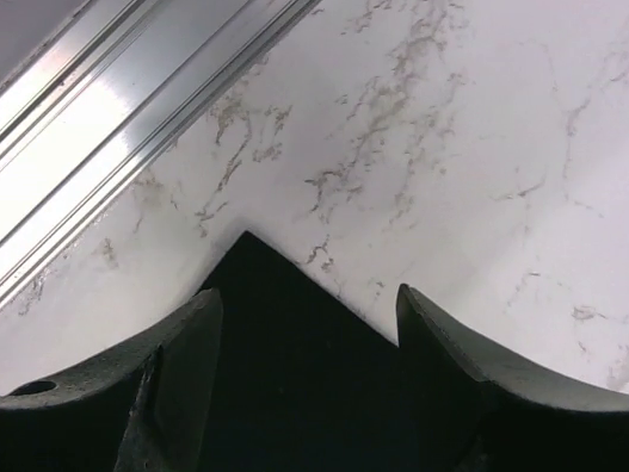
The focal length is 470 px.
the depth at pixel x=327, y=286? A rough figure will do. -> That's 182 millimetres.
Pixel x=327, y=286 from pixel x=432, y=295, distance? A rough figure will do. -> roughly 46 millimetres
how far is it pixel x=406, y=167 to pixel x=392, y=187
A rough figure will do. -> Just about 9 millimetres.
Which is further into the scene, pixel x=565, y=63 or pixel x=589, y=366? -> Pixel x=589, y=366 is more distant.
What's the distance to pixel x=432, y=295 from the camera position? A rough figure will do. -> Roughly 194 millimetres.
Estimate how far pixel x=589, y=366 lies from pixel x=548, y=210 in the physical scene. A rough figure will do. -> 90 millimetres
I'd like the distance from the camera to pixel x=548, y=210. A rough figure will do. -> It's roughly 196 millimetres from the lens.
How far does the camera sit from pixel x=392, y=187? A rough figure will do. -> Roughly 176 millimetres.
